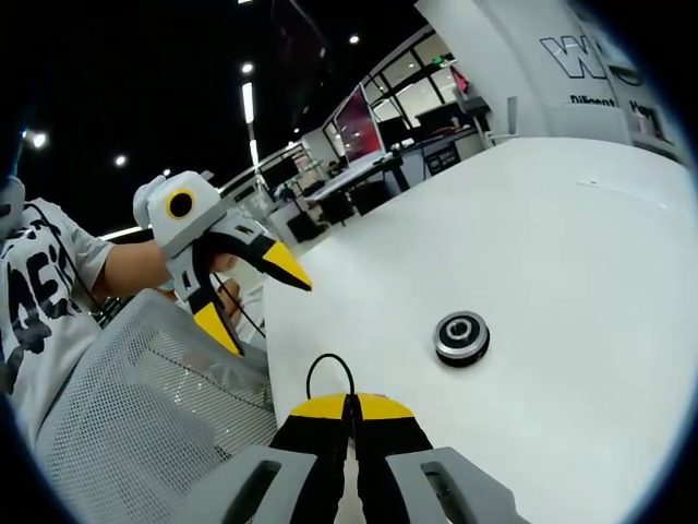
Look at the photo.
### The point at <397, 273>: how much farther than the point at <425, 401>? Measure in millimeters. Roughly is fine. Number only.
149

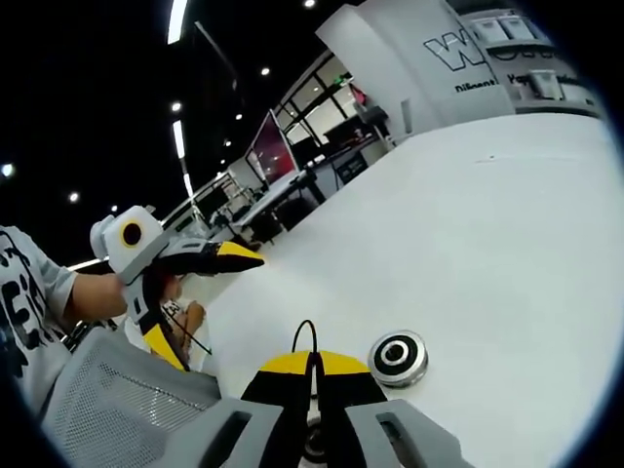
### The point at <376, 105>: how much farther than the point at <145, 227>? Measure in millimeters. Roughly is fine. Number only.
1825

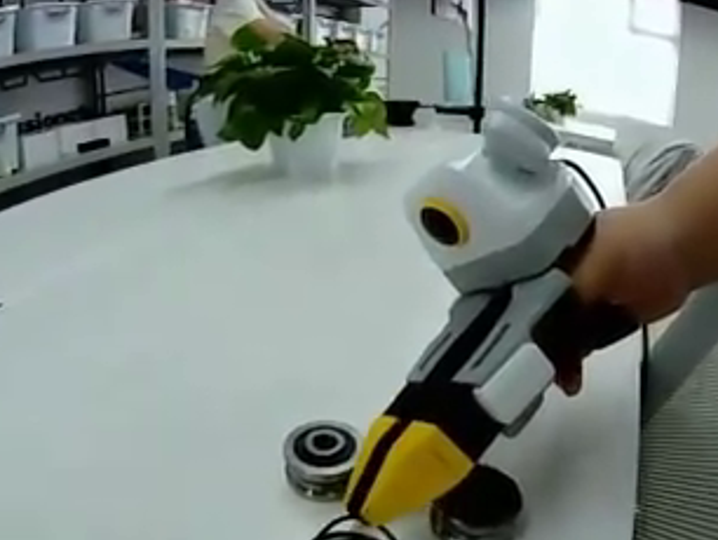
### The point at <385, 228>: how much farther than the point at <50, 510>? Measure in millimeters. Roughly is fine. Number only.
428

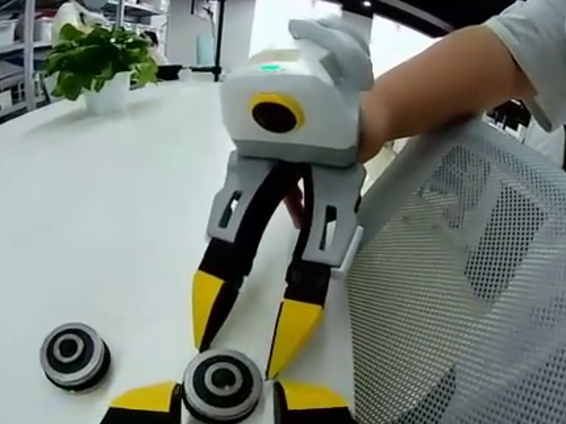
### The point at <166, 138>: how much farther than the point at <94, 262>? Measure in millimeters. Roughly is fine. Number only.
296

